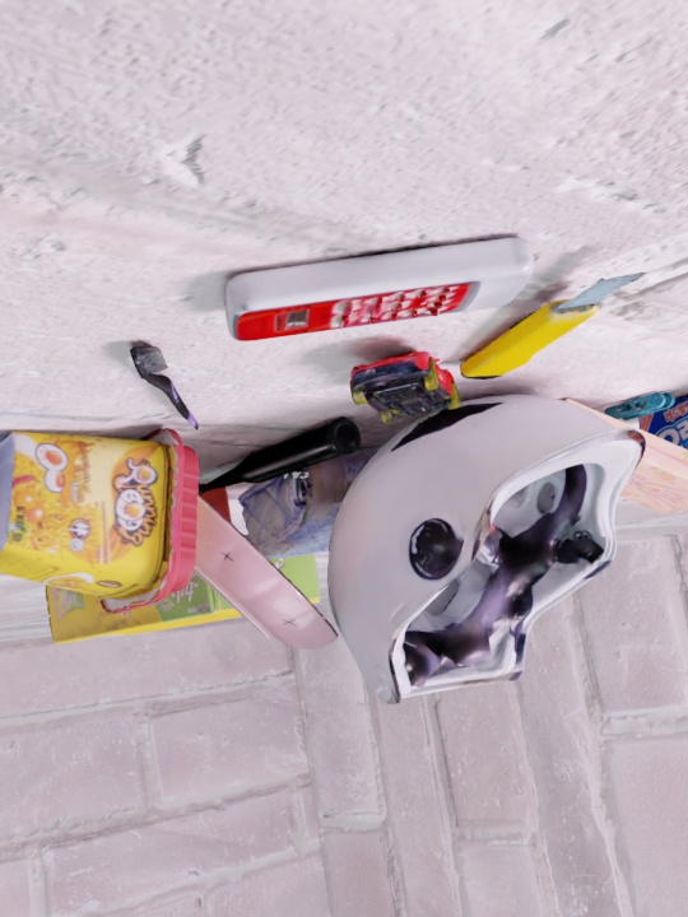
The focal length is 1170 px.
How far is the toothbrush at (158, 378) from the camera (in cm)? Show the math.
Opposite edges: (147, 341), (192, 427)
Real size parallel to the image plane ≈ 5.5 cm
Size in pixels = √((192 − 147)² + (427 − 341)²) = 97 px
Distance from the camera = focal length × real size / size in pixels = 1170 × 5.5 / 97 = 66.3 cm
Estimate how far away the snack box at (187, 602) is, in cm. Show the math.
Opposite edges: (47, 616), (319, 582)
Real size parallel to the image plane ≈ 25.5 cm
Size in pixels = √((319 − 47)² + (616 − 582)²) = 274 px
Distance from the camera = focal length × real size / size in pixels = 1170 × 25.5 / 274 = 108.9 cm
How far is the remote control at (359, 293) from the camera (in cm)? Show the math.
Opposite edges: (226, 309), (533, 266)
Real size parallel to the image plane ≈ 13.8 cm
Size in pixels = √((533 − 226)² + (309 − 266)²) = 310 px
Distance from the camera = focal length × real size / size in pixels = 1170 × 13.8 / 310 = 52.1 cm
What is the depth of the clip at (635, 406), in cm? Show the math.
Opposite edges: (610, 416), (675, 395)
Real size parallel to the image plane ≈ 5.4 cm
Size in pixels = √((675 − 610)² + (416 − 395)²) = 68 px
Distance from the camera = focal length × real size / size in pixels = 1170 × 5.4 / 68 = 92.9 cm
